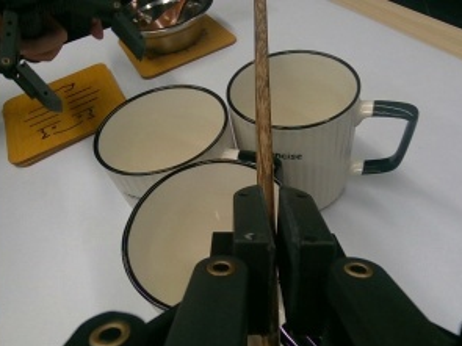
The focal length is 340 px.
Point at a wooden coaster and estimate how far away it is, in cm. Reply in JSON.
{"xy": [44, 130], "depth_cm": 38.9}
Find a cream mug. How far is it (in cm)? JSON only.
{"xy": [320, 110], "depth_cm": 26.7}
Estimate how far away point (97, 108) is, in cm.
40.0
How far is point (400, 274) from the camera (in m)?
0.232
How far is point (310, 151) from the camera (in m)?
0.211
